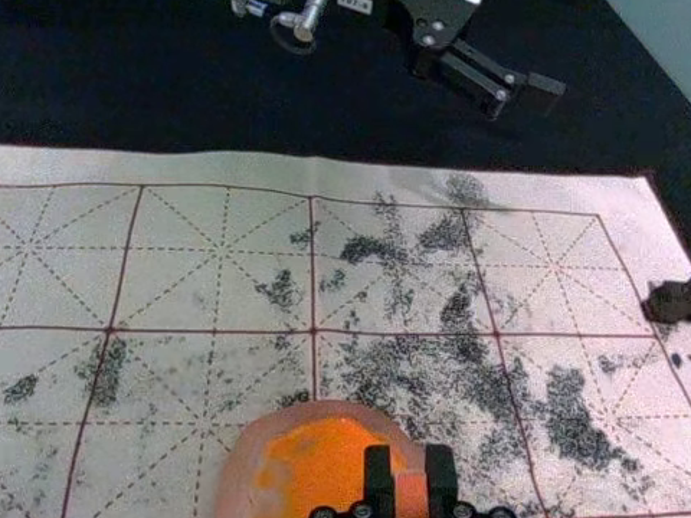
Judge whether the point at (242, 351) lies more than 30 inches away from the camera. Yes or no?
no
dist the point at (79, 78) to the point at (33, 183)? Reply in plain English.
Close to 4.4 inches.
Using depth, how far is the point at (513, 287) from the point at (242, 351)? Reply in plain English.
Close to 6.2 inches.
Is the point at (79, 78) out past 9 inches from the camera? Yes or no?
yes
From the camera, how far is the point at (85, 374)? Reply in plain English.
I'd say 10.3 inches.
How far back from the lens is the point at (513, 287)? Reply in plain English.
It's 12.8 inches away.
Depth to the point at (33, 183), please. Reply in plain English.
Roughly 13.4 inches.
